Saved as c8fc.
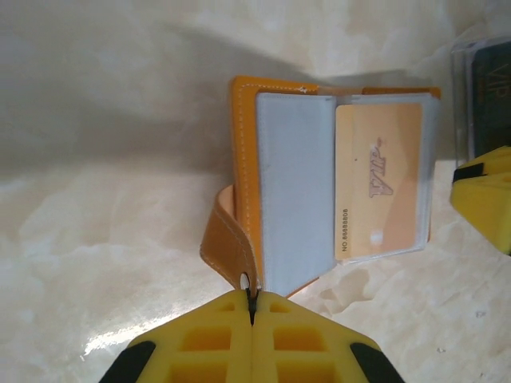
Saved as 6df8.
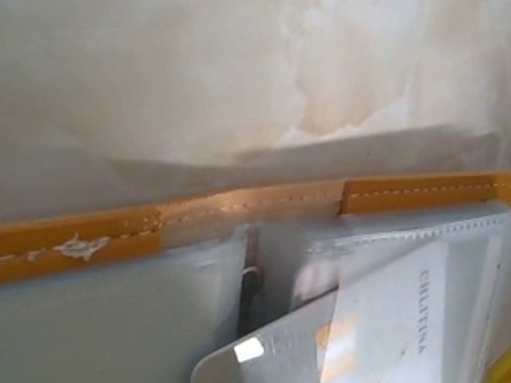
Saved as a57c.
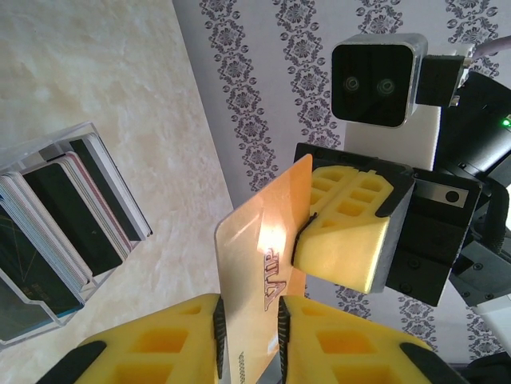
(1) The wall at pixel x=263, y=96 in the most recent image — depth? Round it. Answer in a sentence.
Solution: The camera is 62 cm from the wall at pixel x=263, y=96 in the most recent image.
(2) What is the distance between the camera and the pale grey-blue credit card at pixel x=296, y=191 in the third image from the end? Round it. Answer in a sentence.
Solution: The depth is 15 cm.
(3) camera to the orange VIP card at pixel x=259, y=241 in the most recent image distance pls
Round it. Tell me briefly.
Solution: 10 cm from the camera.
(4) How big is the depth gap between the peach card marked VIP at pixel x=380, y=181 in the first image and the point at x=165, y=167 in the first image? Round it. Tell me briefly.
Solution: Around 3 cm, I think.
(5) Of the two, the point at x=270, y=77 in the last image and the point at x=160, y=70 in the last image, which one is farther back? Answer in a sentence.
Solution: The farther one is the point at x=270, y=77 in the last image.
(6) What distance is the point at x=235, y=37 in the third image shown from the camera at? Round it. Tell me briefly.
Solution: About 59 cm from the camera.
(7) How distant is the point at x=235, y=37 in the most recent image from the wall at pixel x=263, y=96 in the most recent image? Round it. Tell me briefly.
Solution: Looks like 12 cm.
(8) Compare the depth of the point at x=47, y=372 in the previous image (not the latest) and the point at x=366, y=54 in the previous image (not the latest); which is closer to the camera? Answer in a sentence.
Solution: That's the point at x=47, y=372 in the previous image (not the latest).
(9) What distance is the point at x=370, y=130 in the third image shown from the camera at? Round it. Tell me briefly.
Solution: Close to 19 cm.
